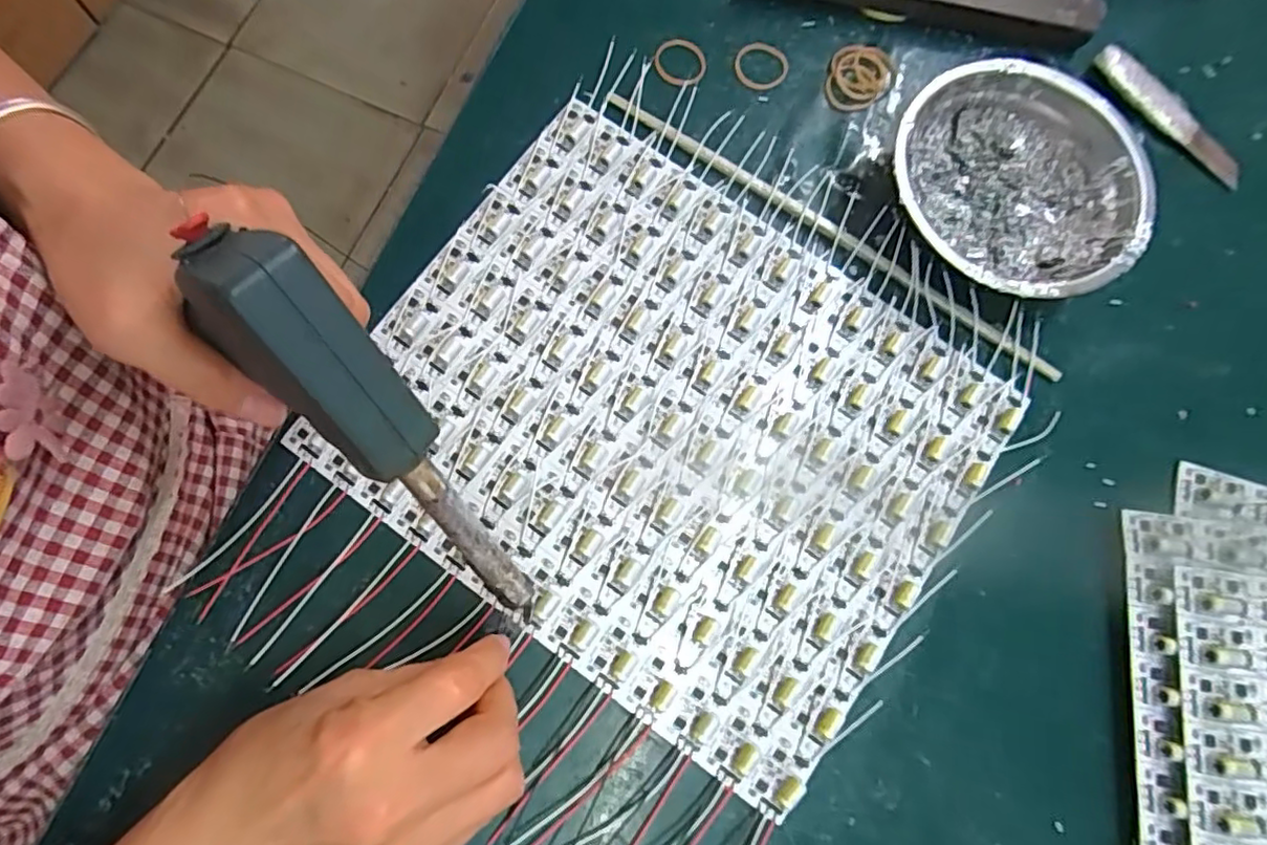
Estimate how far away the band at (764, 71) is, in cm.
36.6
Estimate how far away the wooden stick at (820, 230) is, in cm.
34.1
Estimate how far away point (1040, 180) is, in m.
0.310
